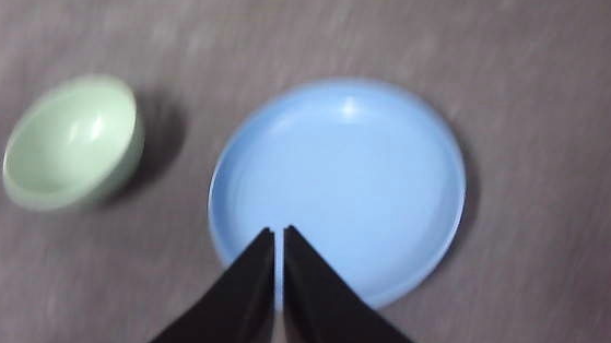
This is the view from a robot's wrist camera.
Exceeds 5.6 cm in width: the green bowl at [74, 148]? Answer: Yes.
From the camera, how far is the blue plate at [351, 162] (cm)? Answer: 41.6 cm.
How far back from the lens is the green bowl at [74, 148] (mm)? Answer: 508 mm.
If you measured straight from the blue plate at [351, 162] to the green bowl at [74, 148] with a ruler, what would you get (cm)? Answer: 28.6 cm.
